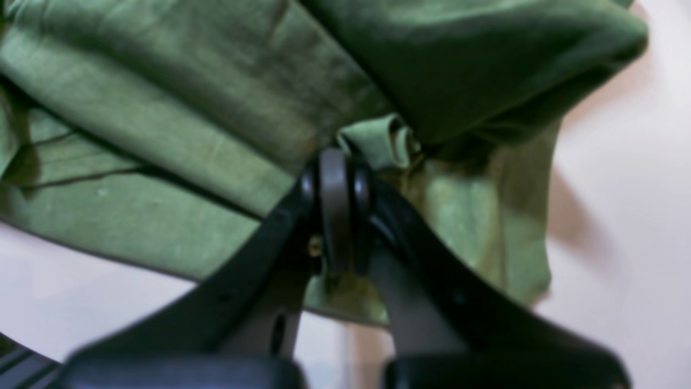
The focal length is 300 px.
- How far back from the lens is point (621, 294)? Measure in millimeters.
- Approx. 135 millimeters.
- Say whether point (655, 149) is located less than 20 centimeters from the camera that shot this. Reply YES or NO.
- YES.
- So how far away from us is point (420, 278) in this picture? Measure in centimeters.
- Approx. 6.3 centimeters.
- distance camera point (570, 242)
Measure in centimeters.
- Approx. 13.4 centimeters.
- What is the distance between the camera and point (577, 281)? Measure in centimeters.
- Approx. 13.5 centimeters.
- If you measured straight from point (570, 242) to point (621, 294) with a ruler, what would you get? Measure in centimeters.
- Approx. 3.5 centimeters.
